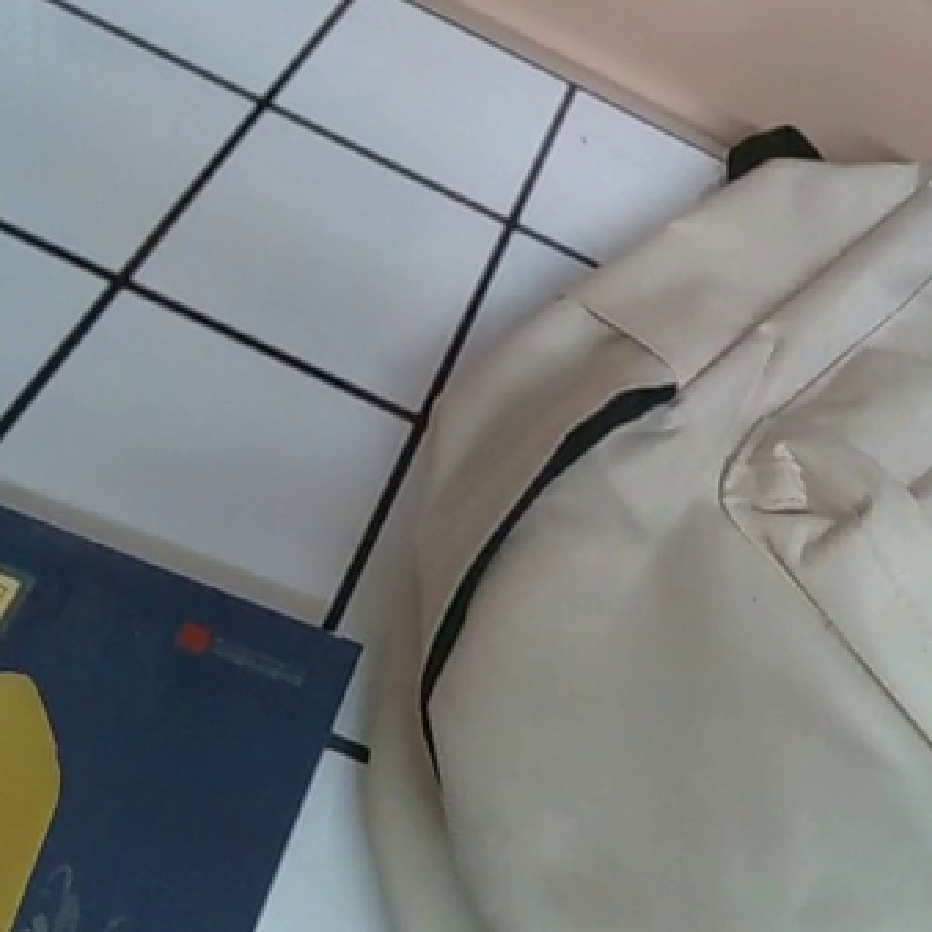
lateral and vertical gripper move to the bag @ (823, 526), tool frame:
7.5 centimeters right and 12.7 centimeters down
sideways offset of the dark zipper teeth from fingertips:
1.4 centimeters right
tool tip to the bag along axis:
20.2 centimeters
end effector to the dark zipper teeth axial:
20.9 centimeters
